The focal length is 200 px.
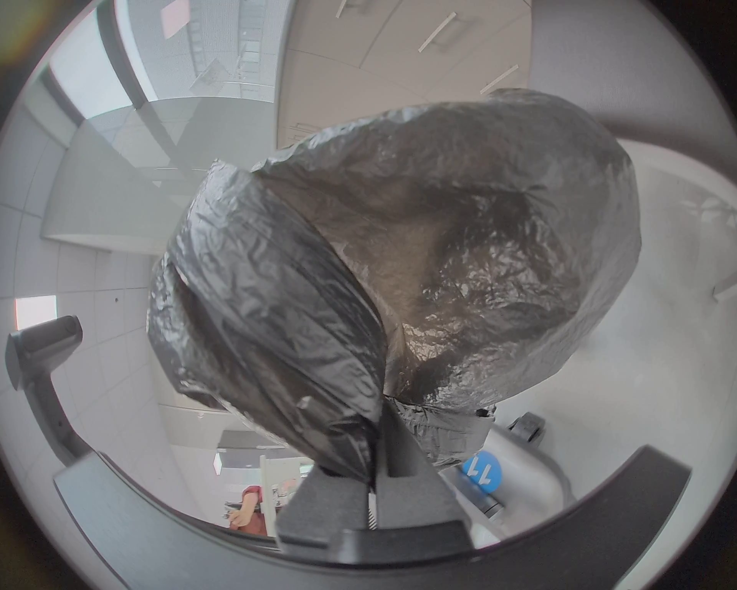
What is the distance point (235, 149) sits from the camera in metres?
0.873

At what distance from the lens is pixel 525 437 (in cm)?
31.9

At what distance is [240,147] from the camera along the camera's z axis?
88.1cm

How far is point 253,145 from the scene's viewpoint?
91.5 cm

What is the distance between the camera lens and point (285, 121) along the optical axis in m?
0.596
